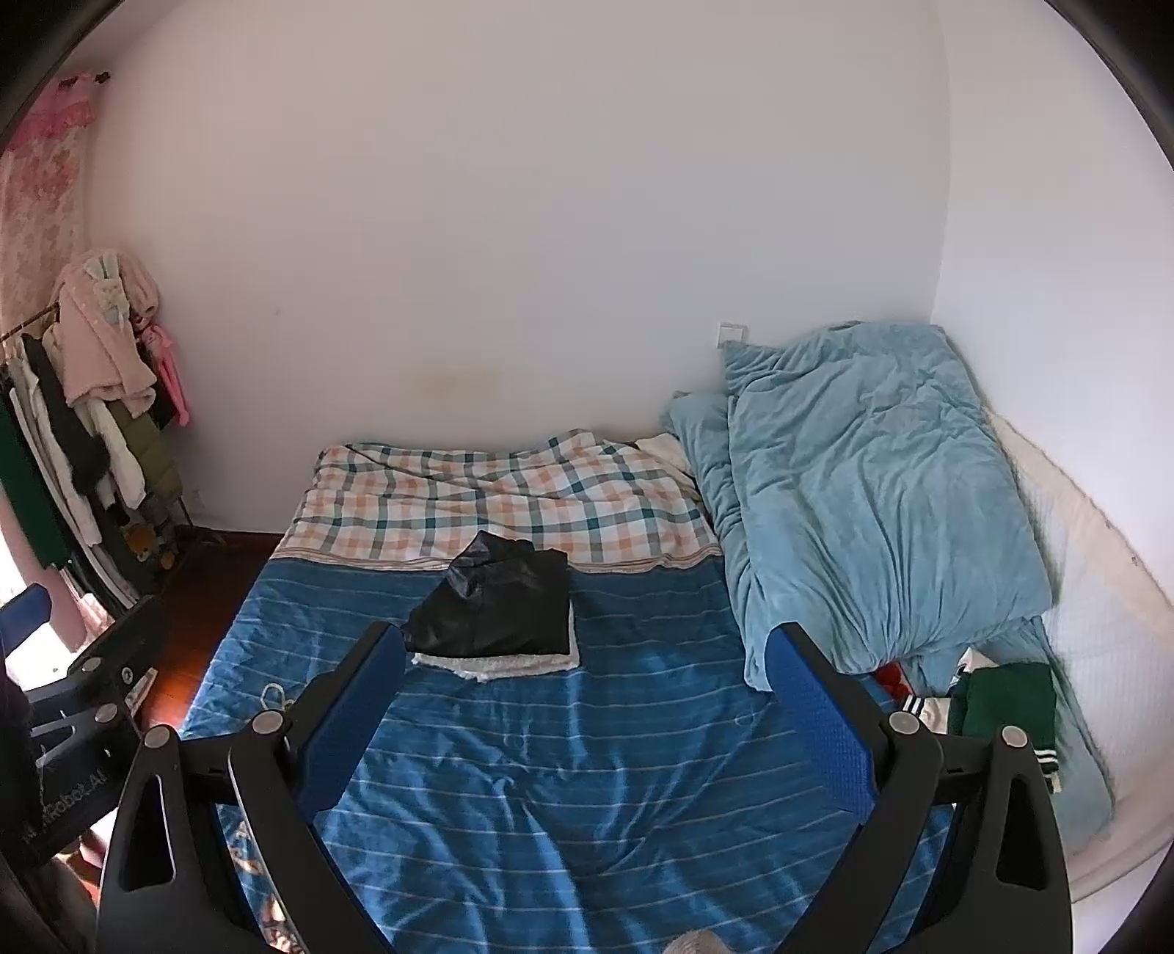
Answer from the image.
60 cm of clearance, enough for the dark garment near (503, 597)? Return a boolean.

true

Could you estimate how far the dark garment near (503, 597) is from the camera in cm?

83.1 cm

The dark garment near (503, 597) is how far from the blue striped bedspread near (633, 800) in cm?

44.2 cm

